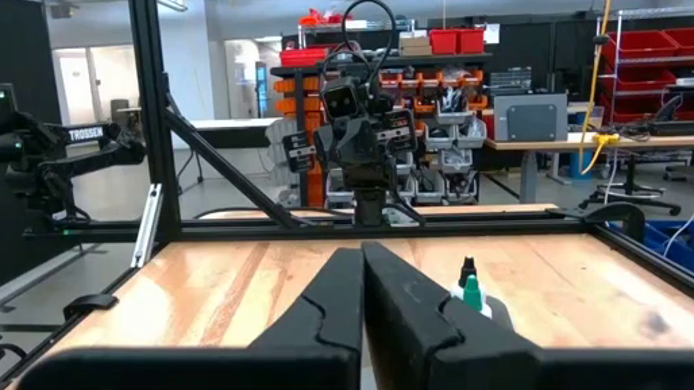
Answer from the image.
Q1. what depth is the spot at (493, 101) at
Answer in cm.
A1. 226.5

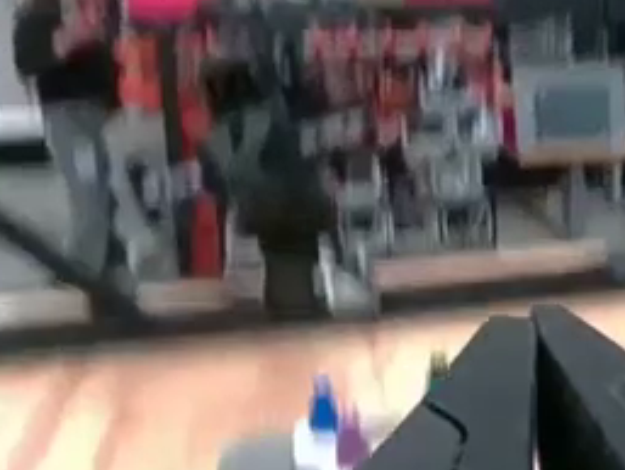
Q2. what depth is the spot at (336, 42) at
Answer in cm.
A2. 222.3

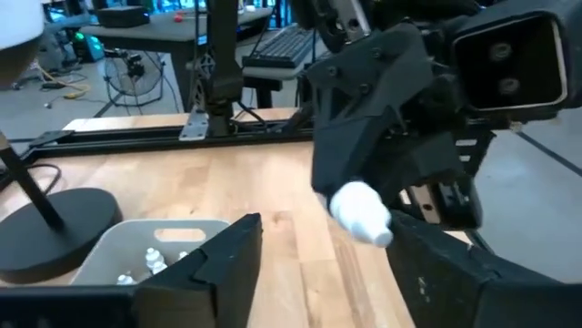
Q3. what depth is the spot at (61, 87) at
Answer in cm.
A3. 344.8

